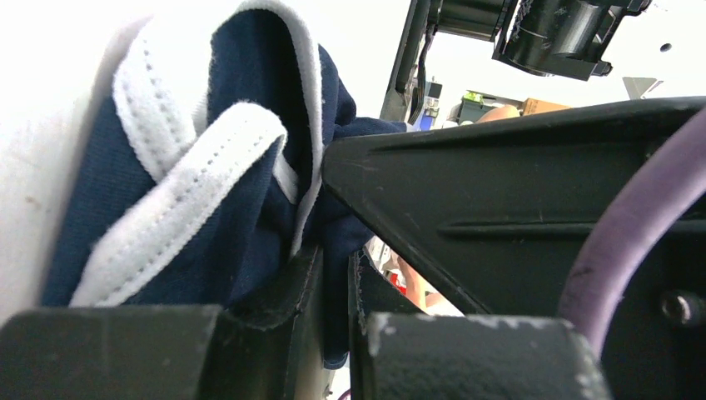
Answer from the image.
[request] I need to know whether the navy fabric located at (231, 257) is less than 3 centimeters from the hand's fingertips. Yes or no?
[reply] no
